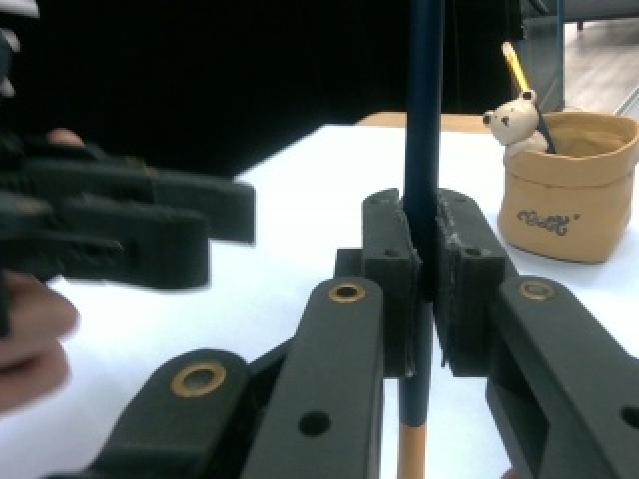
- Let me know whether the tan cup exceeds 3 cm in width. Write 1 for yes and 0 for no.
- 1
